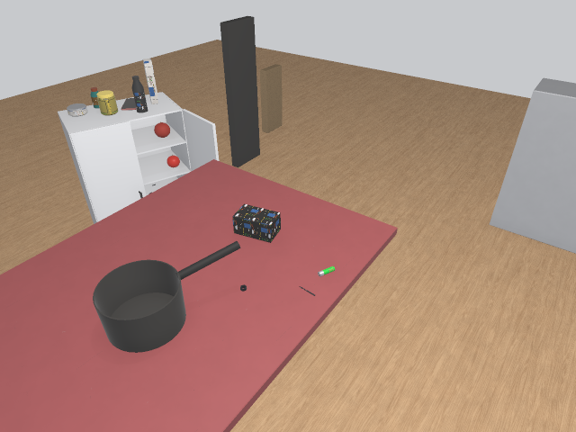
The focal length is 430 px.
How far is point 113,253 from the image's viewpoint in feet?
4.250

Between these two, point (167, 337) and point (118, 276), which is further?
point (118, 276)

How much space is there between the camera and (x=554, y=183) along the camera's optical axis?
236.4cm

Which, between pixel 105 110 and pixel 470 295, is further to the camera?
pixel 470 295

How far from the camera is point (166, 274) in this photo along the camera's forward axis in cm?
110.7

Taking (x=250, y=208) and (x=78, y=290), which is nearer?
(x=78, y=290)

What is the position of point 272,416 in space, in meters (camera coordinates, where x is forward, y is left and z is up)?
(1.678, 0.062, -0.784)

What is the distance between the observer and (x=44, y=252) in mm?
1300

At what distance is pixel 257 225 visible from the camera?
1315 mm

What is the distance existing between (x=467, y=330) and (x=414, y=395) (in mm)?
469

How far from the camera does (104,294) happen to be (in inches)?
41.43

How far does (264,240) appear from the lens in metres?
1.340

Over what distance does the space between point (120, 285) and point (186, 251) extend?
0.250 metres

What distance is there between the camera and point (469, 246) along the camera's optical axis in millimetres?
2538

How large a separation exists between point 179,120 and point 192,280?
46.14 inches

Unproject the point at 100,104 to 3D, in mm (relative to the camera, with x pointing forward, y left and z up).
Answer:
(1963, 859, 509)

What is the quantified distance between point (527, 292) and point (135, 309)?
78.28 inches
